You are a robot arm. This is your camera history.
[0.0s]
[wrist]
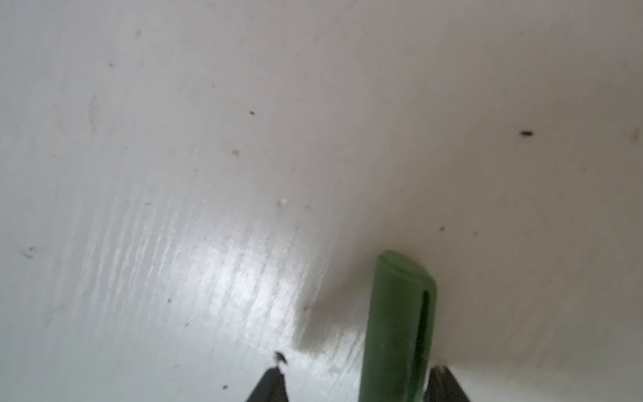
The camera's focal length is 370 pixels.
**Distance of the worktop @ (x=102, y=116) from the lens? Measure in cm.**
approx. 9.8 cm

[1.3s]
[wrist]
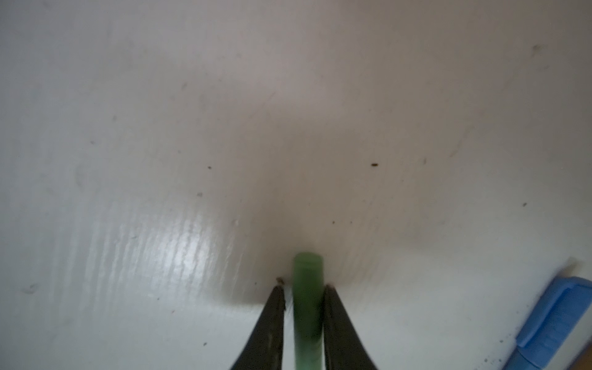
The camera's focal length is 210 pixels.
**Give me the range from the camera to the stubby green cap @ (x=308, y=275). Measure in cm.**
approx. 8.9 cm

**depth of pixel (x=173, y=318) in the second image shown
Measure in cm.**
approx. 8.9 cm

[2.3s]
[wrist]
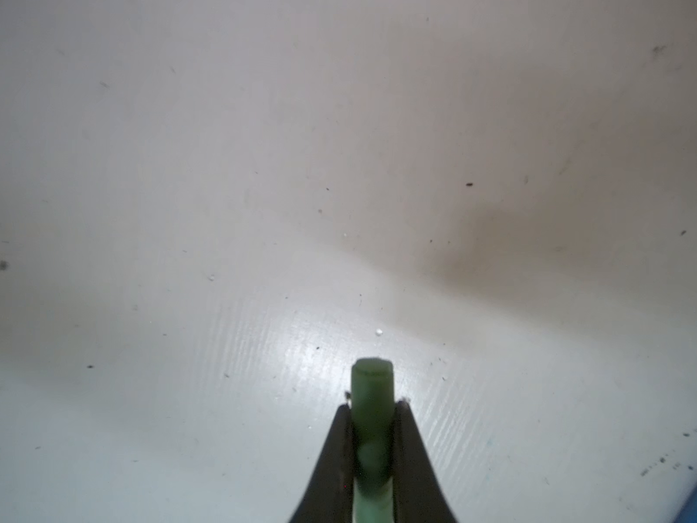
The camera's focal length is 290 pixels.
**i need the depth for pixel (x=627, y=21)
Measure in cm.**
approx. 10.7 cm

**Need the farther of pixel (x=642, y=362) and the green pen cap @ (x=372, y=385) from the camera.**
pixel (x=642, y=362)

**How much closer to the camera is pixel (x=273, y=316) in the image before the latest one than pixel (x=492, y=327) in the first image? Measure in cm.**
2.5 cm

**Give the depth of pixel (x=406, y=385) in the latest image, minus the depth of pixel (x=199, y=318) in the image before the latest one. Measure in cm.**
6.1 cm

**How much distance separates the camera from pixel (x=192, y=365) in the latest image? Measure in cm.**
approx. 17.6 cm

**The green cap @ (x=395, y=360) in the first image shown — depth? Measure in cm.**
approx. 9.5 cm

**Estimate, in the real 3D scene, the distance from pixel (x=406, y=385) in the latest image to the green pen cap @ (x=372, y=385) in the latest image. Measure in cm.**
approx. 8.1 cm

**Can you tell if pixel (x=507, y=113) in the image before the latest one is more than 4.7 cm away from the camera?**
yes

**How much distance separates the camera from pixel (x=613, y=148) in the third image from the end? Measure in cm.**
approx. 8.0 cm

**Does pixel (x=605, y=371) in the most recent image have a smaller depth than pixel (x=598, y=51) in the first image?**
no

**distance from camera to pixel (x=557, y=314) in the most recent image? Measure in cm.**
approx. 13.1 cm

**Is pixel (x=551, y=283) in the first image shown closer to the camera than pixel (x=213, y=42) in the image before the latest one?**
no

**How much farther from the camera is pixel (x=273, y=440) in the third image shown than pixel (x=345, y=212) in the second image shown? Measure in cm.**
8.1 cm

